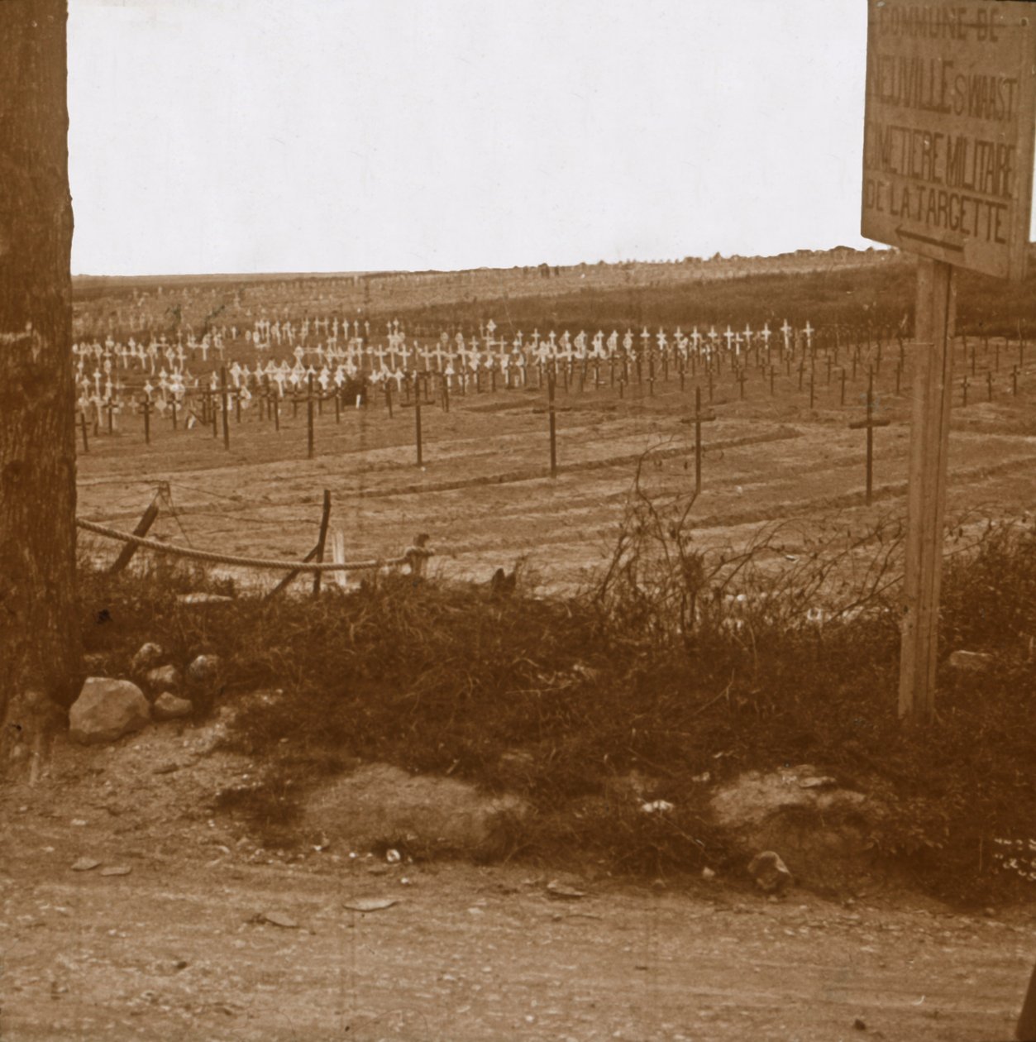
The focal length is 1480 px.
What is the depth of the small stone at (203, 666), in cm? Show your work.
Edges: (187, 668), (220, 668)
Actual size ≈ 15.1 cm
Size in the image = 220 - 187 = 33 px
Distance = focal length * actual size / size in the image = 1480 * 15.1 / 33 = 677.2 cm
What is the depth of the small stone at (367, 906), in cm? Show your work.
Edges: (344, 904), (396, 904)
Actual size ≈ 17.6 cm
Size in the image = 396 - 344 = 52 px
Distance = focal length * actual size / size in the image = 1480 * 17.6 / 52 = 500.9 cm
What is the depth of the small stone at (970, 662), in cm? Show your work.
Edges: (948, 658), (990, 663)
Actual size ≈ 19.6 cm
Size in the image = sqrt((990 - 948)^2 + (663 - 658)^2) = 42 px
Distance = focal length * actual size / size in the image = 1480 * 19.6 / 42 = 690.7 cm
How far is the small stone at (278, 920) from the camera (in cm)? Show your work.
Edges: (258, 915), (298, 925)
Actual size ≈ 13.6 cm
Size in the image = sqrt((298 - 258)^2 + (925 - 915)^2) = 41 px
Distance = focal length * actual size / size in the image = 1480 * 13.6 / 41 = 490.9 cm
